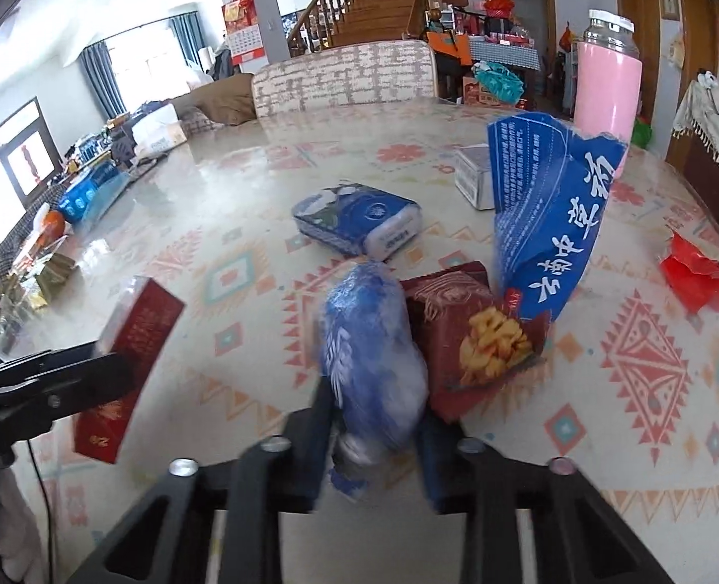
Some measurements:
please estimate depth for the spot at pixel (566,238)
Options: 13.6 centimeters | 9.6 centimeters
9.6 centimeters
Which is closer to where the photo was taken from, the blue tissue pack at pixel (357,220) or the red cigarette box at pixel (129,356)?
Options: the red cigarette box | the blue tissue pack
the red cigarette box
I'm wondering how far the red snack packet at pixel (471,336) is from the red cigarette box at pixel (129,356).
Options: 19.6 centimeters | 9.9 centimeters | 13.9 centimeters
13.9 centimeters
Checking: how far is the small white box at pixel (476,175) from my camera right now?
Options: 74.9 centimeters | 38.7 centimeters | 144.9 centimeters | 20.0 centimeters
20.0 centimeters
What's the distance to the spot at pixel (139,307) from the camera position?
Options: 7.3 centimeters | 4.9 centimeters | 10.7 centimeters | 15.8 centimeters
10.7 centimeters
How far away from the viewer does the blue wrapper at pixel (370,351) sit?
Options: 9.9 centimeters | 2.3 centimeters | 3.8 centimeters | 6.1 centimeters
9.9 centimeters
